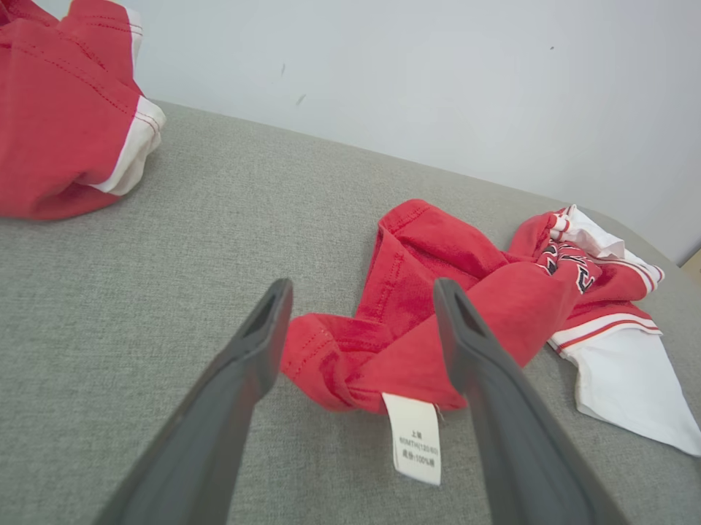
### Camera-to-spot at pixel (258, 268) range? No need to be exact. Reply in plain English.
From where the picture was taken, the spot at pixel (258, 268) is about 22 centimetres away.

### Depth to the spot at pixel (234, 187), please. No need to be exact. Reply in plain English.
The camera is separated from the spot at pixel (234, 187) by 27 centimetres.

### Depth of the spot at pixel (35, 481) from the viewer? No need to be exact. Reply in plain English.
Along the camera's viewing axis, the spot at pixel (35, 481) is 12 centimetres out.

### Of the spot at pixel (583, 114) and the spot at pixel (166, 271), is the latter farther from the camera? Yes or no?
No

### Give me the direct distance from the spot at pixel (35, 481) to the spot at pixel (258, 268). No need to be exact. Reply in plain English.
The spot at pixel (35, 481) and the spot at pixel (258, 268) sit about 14 centimetres from each other.

